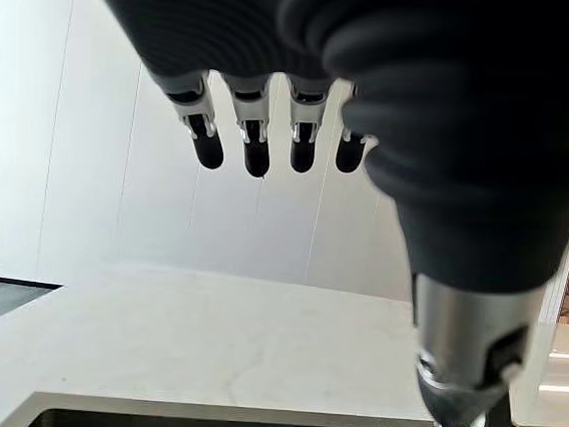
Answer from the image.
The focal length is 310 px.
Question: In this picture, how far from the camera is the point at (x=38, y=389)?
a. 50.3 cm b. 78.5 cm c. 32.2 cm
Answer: c. 32.2 cm

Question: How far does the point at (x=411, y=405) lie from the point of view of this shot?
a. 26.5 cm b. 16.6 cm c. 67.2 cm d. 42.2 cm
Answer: d. 42.2 cm

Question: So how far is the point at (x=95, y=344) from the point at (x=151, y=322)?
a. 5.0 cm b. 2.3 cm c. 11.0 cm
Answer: c. 11.0 cm

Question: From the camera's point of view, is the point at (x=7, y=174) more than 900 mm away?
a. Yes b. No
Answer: a. Yes

